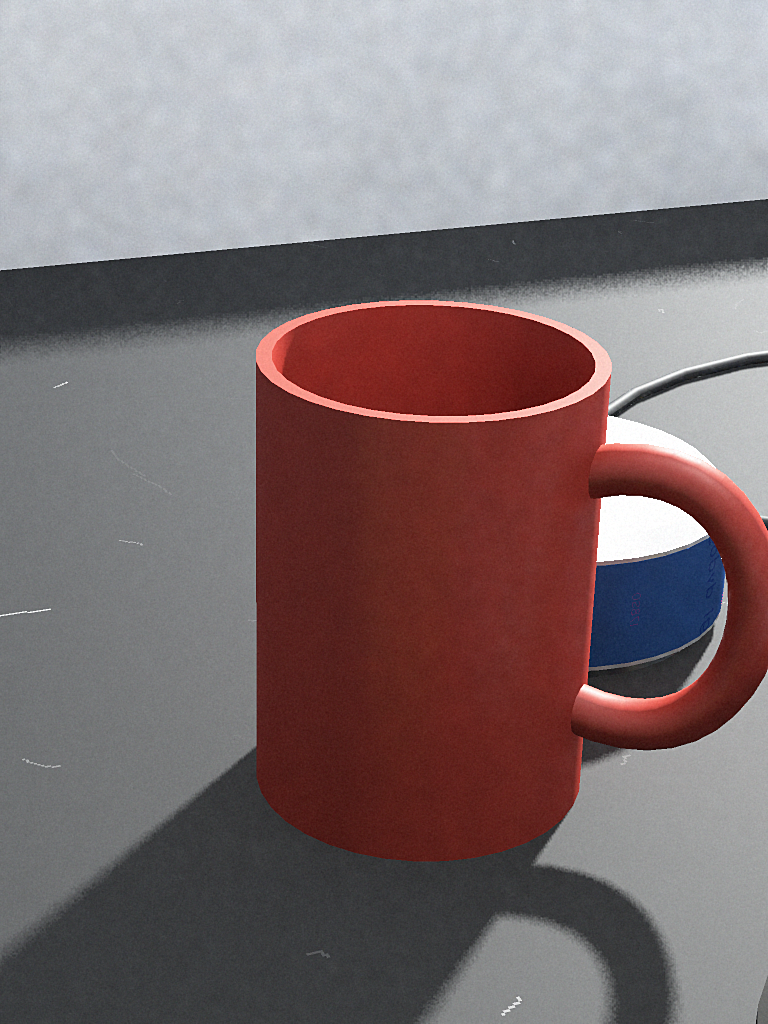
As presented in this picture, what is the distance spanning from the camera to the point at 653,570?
43.9 cm

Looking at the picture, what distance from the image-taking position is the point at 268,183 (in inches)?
29.05

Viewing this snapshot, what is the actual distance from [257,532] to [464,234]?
40.3 centimetres

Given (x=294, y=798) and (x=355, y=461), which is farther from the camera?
(x=294, y=798)

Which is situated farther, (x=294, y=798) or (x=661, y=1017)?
(x=294, y=798)

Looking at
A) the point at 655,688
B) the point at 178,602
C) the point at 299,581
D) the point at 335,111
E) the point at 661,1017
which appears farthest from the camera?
the point at 335,111

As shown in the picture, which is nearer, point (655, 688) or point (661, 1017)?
point (661, 1017)

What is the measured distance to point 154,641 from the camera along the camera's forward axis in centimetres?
46.1

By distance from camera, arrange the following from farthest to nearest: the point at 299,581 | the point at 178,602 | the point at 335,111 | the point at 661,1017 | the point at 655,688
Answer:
the point at 335,111 > the point at 178,602 > the point at 655,688 > the point at 299,581 > the point at 661,1017

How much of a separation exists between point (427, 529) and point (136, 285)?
0.368m

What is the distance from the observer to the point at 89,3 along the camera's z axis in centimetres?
68.7

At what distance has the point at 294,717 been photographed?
0.382 metres

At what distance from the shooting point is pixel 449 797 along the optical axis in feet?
1.237

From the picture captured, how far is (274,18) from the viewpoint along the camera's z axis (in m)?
0.714

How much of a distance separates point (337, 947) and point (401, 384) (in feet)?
0.384

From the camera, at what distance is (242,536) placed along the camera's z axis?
0.514 meters

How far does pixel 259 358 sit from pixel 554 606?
7.2 centimetres

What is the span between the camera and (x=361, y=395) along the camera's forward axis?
40.8 cm

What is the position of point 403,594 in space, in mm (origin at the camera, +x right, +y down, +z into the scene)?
(4, 15, 359)

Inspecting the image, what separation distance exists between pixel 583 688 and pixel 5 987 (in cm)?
12.3

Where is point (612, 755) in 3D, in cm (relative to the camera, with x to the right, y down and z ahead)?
(4.8, 5.1, 42.0)

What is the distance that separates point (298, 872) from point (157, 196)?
1.299 feet

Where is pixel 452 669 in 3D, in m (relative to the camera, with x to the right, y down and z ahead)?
(0.013, 0.029, 0.366)
